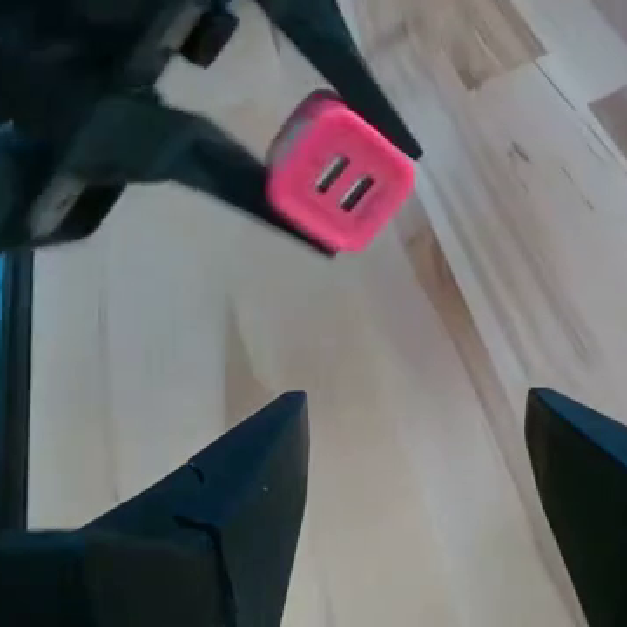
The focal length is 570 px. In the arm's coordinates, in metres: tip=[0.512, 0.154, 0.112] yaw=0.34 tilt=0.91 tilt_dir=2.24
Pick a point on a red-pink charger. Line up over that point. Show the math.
Red-pink charger: pixel (342, 173)
Spot straight below the gripper: (523, 499)
Error right in the picture ≈ -0.023 m
Error up in the picture ≈ 0.071 m
Picture right, in the arm's axes = (cos(yaw), sin(yaw)) = (cos(0.34), sin(0.34)) = (0.943, 0.333)
Picture up, in the arm's axes = (-sin(yaw), cos(yaw)) = (-0.333, 0.943)
Move = error right × picture right + error up × picture up = -0.023 × (0.943, 0.333) + 0.071 × (-0.333, 0.943) = (-0.045, 0.059) m
New position = tip + move = (0.512, 0.154) + (-0.045, 0.059) = (0.467, 0.213) m
Length of the move = √((-0.045)² + 0.059²) = 0.074 m
Lined up before the move (within 0.02 m)? 0.074 ≥ 0.02, so no
